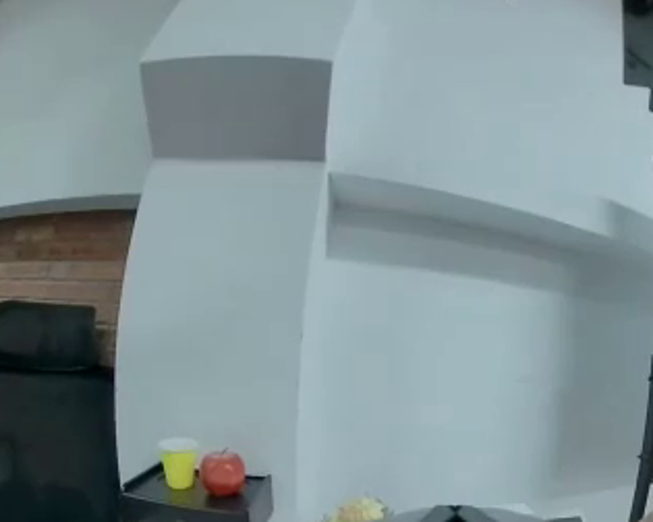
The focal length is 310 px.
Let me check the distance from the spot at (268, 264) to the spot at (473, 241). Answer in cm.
approximately 52.8 cm
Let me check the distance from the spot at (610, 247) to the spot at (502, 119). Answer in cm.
approximately 48.5 cm
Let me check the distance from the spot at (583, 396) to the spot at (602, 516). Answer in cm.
approximately 50.0 cm
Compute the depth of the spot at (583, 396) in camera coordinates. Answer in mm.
approximately 656 mm
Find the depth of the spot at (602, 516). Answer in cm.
approximately 52.9 cm
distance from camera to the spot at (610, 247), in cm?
approximately 67.5 cm
